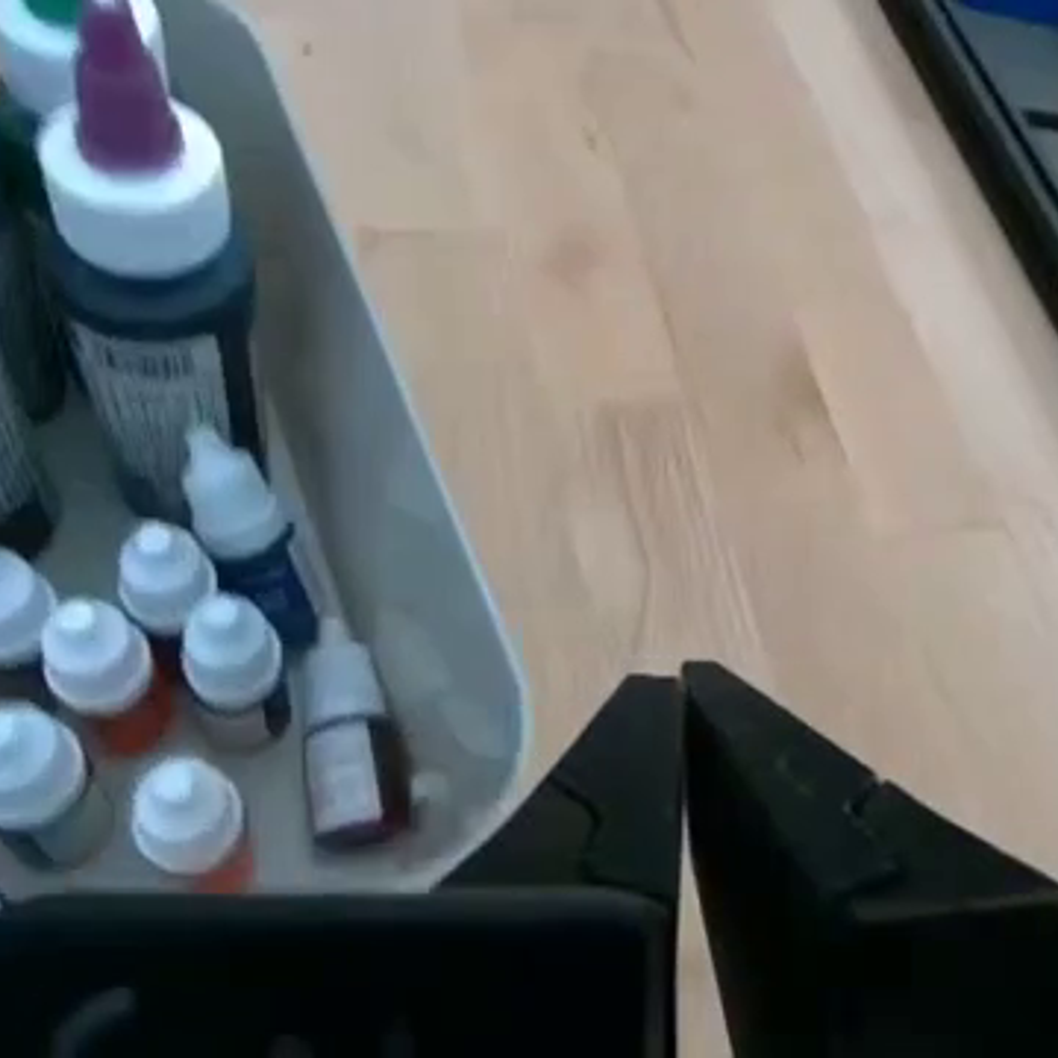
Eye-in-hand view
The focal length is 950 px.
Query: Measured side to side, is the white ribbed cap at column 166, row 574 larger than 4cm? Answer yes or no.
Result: No
